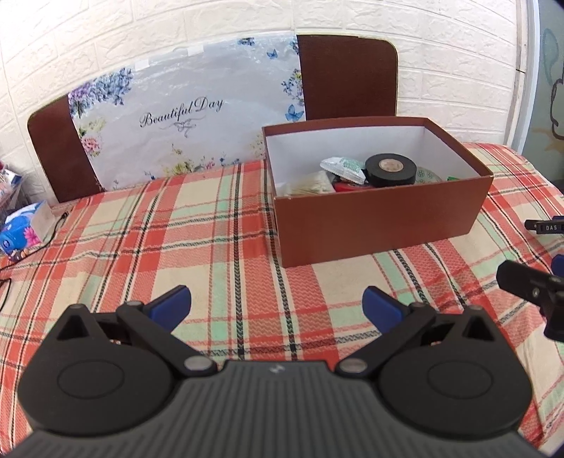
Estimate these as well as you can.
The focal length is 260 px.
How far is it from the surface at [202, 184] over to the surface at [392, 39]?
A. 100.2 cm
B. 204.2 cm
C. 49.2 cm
C
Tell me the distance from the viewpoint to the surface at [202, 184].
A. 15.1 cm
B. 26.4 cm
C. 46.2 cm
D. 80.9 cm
C
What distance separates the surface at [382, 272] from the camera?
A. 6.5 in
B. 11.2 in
B
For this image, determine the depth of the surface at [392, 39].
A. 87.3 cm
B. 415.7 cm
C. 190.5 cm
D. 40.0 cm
D
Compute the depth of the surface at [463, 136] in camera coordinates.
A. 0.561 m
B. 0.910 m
A
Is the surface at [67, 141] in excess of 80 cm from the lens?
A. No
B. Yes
A
